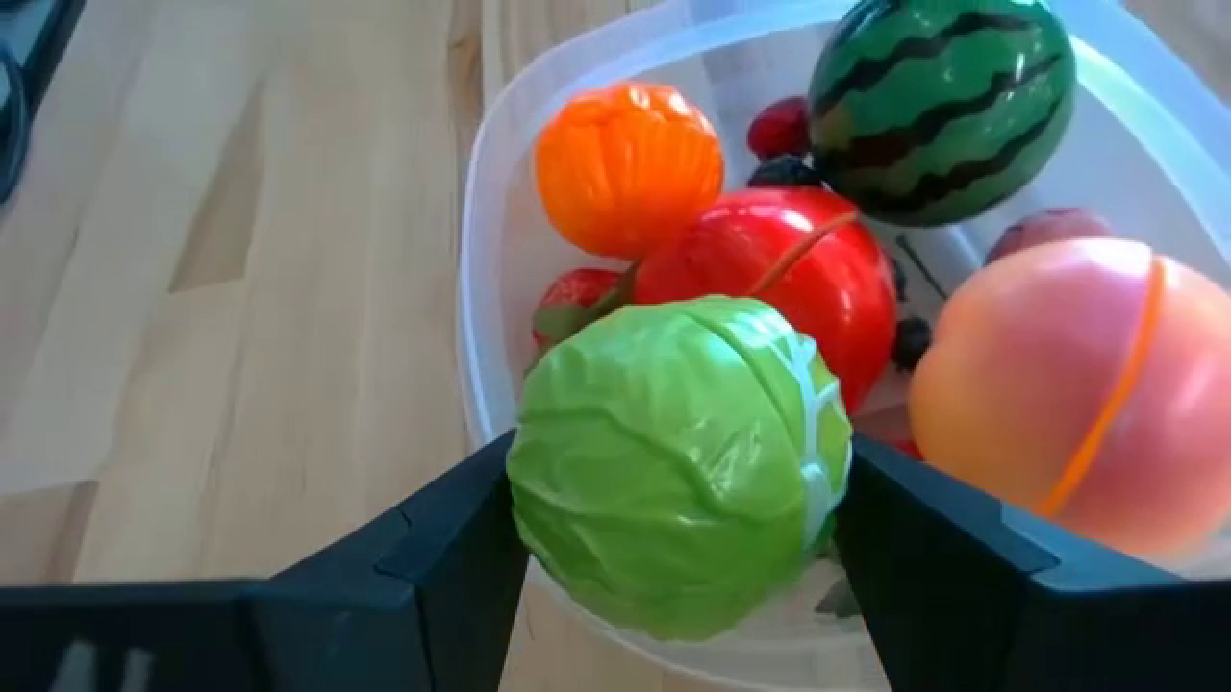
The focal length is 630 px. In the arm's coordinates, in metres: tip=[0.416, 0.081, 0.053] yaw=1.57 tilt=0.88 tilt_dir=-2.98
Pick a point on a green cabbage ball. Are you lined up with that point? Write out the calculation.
Green cabbage ball: pixel (672, 462)
Spot straight below the gripper: (684, 455)
Error right in the picture ≈ 0.002 m
Error up in the picture ≈ -0.013 m
Picture right, in the arm's axes = (cos(yaw), sin(yaw)) = (cos(1.57), sin(1.57)) = (0.001, 1.000)
Picture up, in the arm's axes = (-sin(yaw), cos(yaw)) = (-1.000, 0.001)
Move = error right × picture right + error up × picture up = 0.002 × (0.001, 1.000) + (-0.013) × (-1.000, 0.001) = (0.013, 0.002) m
New position = tip + move = (0.416, 0.081) + (0.013, 0.002) = (0.429, 0.083) m
Length of the move = √(0.013² + 0.002²) = 0.013 m
Lined up (within 0.02 m)? 0.013 < 0.02, so yes
